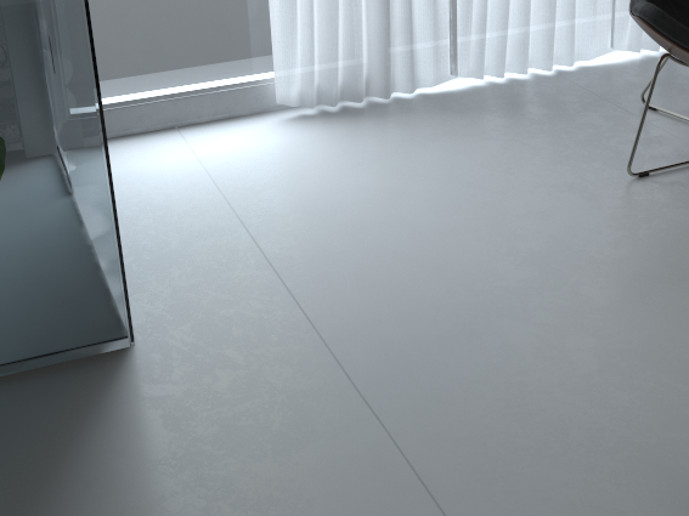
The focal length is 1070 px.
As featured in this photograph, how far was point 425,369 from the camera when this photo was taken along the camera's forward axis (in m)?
2.09

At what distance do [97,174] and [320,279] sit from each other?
606 mm

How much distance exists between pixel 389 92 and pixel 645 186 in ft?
3.17

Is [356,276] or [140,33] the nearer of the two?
[356,276]

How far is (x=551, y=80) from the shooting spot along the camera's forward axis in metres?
3.55

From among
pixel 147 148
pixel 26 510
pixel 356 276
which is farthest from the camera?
pixel 147 148

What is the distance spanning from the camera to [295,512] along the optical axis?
5.74 ft

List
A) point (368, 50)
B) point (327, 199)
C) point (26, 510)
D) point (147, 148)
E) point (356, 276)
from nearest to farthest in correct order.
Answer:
point (26, 510), point (356, 276), point (327, 199), point (147, 148), point (368, 50)

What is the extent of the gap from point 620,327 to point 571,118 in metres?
1.19

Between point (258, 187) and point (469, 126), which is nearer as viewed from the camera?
point (258, 187)

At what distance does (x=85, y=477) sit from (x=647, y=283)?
124 cm

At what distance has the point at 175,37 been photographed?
3.24 m

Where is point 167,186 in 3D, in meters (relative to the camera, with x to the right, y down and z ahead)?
(-0.48, -0.20, 2.91)

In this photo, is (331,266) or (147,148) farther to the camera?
(147,148)

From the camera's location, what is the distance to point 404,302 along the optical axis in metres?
2.31

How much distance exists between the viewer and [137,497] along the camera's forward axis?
1.80 m

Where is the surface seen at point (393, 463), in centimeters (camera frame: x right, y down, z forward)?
(8, 34, 185)

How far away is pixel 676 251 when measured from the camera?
8.07 ft

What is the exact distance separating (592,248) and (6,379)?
51.7 inches

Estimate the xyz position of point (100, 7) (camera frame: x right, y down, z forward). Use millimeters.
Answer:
(-725, -742, 3125)

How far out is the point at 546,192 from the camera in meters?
2.77

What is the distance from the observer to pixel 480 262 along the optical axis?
96.6 inches

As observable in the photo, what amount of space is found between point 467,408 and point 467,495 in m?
0.23
